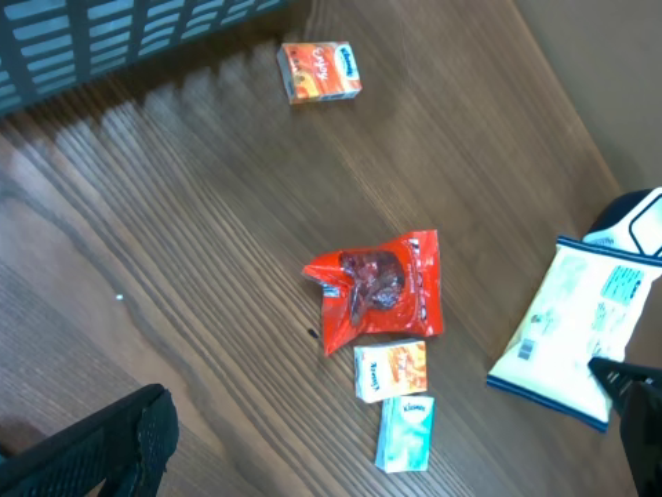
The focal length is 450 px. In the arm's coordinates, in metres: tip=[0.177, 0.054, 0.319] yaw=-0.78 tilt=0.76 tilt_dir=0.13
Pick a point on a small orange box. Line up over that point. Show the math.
Small orange box: pixel (317, 64)
Spot straight below the gripper: (200, 326)
Gap right in the picture ~ 0.088 m
Gap up in the picture ~ 0.253 m
Picture right, in the arm's axes = (cos(yaw), sin(yaw)) = (cos(-0.78), sin(-0.78)) = (0.711, -0.703)
Picture up, in the arm's axes = (-sin(yaw), cos(yaw)) = (0.703, 0.711)
Move = gap right * picture right + gap up * picture up = 0.088 * (0.711, -0.703) + 0.253 * (0.703, 0.711) = (0.240, 0.118) m
Goal = tip + move = (0.177, 0.054) + (0.240, 0.118) = (0.417, 0.172) m
Distance to move = sqrt(0.240**2 + 0.118**2) = 0.267 m
Lined up before moving (within 0.02 m)? 0.267 >= 0.02, so no
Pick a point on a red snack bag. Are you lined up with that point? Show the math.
Red snack bag: pixel (381, 282)
Spot straight below the gripper: (200, 326)
Gap right in the picture ~ 0.152 m
Gap up in the picture ~ 0.042 m
Picture right, in the arm's axes = (cos(yaw), sin(yaw)) = (cos(-0.78), sin(-0.78)) = (0.711, -0.703)
Picture up, in the arm's axes = (-sin(yaw), cos(yaw)) = (0.703, 0.711)
Move = gap right * picture right + gap up * picture up = 0.152 * (0.711, -0.703) + 0.042 * (0.703, 0.711) = (0.138, -0.077) m
Goal = tip + move = (0.177, 0.054) + (0.138, -0.077) = (0.315, -0.023) m
Distance to move = sqrt(0.138**2 + (-0.077)**2) = 0.158 m
Lined up (within 0.02 m)? 0.158 >= 0.02, so no
